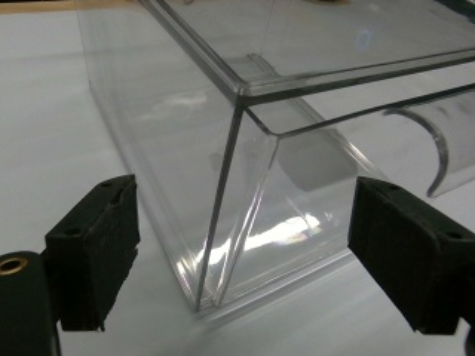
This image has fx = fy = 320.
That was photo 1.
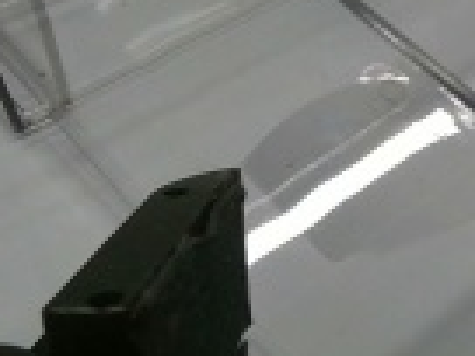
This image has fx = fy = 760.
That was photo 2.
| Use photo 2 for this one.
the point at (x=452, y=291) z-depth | 15.8 centimeters |
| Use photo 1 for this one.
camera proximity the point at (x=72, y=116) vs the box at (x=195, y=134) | the box at (x=195, y=134) |
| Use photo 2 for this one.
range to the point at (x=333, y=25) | 21.6 centimeters |
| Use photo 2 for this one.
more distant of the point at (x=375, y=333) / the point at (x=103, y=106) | the point at (x=103, y=106) |
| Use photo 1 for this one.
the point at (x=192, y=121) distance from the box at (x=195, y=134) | 0.4 centimeters |
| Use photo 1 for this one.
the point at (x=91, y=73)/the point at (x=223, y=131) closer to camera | the point at (x=223, y=131) |
